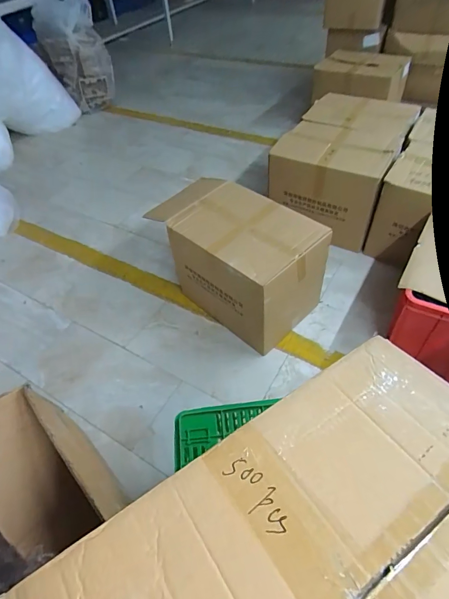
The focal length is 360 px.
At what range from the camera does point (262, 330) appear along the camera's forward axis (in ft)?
4.160

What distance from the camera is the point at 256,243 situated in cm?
118.6

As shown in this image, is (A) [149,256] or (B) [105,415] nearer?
(B) [105,415]

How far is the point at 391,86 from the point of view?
6.109 feet

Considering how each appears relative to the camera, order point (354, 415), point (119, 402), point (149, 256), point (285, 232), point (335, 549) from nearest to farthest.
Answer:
point (335, 549) → point (354, 415) → point (285, 232) → point (119, 402) → point (149, 256)

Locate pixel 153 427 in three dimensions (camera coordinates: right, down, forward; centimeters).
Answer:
(-24.5, 43.7, 122.2)

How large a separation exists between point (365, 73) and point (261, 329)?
159.2cm

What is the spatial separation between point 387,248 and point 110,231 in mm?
1400

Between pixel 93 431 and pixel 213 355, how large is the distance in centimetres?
49.9

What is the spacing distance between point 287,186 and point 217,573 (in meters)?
1.493

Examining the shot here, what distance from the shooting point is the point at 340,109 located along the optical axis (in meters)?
1.680

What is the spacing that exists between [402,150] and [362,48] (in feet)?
3.689

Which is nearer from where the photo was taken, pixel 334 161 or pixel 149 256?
pixel 334 161

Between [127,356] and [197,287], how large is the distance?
1.286 feet

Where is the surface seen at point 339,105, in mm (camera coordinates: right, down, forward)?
(548, -923, 1702)

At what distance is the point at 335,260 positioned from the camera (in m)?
1.561

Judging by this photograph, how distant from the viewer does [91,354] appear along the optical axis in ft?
4.751

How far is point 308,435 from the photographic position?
1.320ft

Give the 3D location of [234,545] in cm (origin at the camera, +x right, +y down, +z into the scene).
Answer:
(1.0, 23.3, 33.9)

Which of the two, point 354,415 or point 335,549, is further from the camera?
point 354,415

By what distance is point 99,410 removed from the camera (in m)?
1.288

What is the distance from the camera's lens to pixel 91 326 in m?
1.542

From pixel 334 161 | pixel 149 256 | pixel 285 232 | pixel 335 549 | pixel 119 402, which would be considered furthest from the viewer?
pixel 149 256
